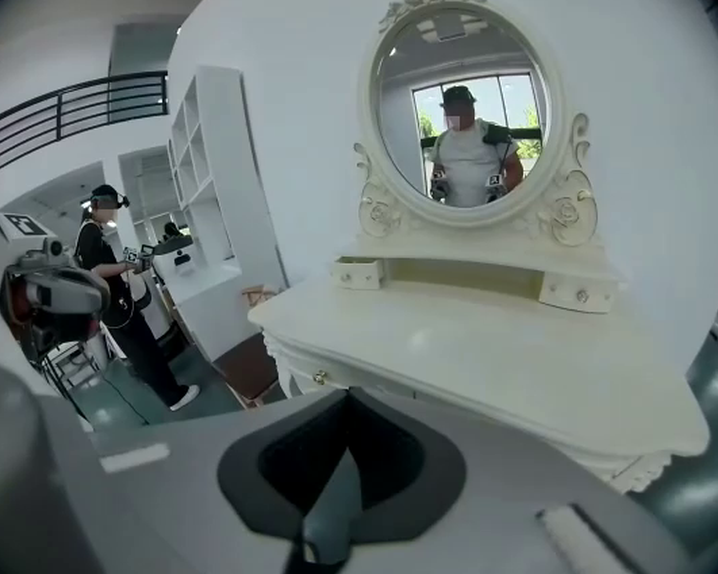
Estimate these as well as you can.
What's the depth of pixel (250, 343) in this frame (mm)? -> 1020 millimeters
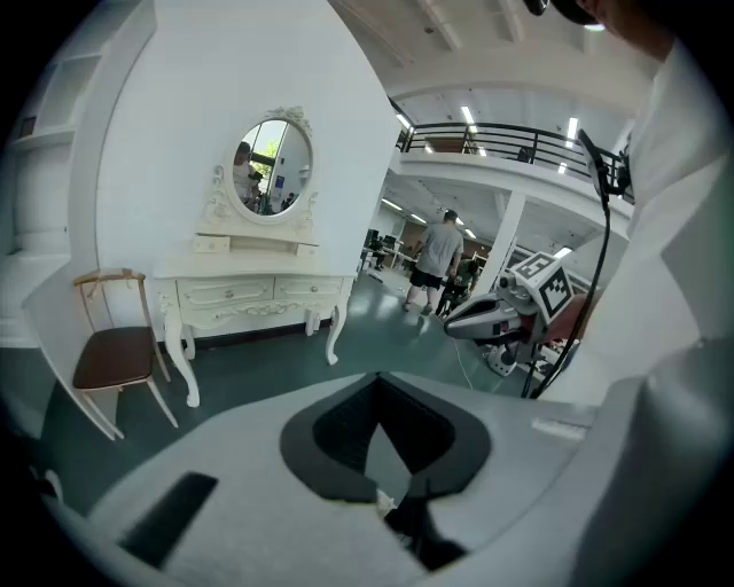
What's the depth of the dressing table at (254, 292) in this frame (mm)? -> 706 millimeters
